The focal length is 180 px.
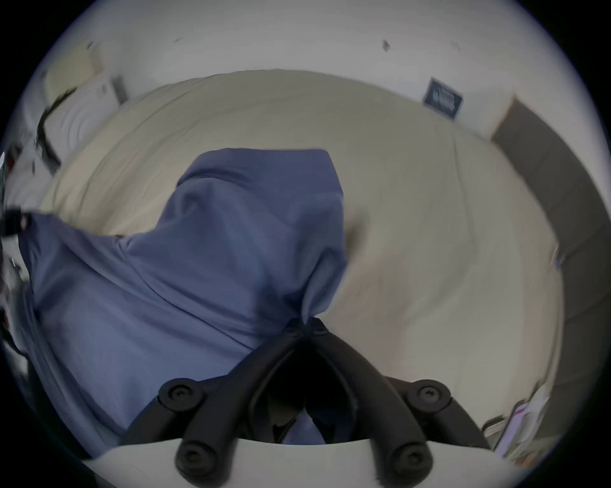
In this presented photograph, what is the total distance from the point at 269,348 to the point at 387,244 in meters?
0.12

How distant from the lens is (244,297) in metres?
0.11

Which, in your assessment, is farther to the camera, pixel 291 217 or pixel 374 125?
pixel 374 125

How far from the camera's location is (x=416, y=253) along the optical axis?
137mm

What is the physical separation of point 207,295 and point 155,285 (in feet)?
0.16

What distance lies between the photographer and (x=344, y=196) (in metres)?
0.15

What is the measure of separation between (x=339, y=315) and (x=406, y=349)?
5.9 centimetres

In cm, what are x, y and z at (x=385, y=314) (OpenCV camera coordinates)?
(5.7, 5.0, 11.4)

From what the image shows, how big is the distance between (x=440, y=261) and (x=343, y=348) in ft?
0.42

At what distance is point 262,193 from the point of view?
144 mm

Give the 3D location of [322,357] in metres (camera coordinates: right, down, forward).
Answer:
(0.008, 0.051, 0.071)

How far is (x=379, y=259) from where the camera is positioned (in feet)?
0.43

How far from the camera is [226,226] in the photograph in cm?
12.7

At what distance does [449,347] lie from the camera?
0.339 ft

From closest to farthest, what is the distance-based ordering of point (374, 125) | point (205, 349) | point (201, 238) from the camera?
1. point (205, 349)
2. point (201, 238)
3. point (374, 125)

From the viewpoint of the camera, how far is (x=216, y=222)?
127 mm

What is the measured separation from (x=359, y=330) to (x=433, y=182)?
196 millimetres

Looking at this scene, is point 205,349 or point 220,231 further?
point 220,231

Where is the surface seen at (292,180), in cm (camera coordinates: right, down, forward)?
(-1.1, -5.6, 15.3)

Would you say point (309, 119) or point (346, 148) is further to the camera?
point (309, 119)

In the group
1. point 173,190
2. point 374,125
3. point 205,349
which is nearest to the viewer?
point 205,349

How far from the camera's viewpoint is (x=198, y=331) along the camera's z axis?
0.335ft

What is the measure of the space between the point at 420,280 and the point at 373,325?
57mm
